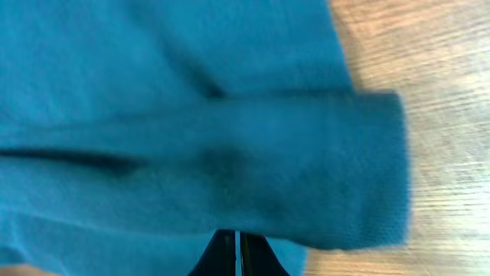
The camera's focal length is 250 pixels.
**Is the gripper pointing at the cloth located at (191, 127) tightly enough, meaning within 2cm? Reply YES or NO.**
NO.

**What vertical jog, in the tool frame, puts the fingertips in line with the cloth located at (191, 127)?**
The gripper should go 2.1cm up.

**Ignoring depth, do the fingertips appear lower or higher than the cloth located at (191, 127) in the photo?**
The fingertips are lower in the photo.

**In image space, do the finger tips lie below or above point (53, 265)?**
In the photo, the finger tips are above point (53, 265).

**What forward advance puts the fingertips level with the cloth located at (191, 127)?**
Still 4.9cm.

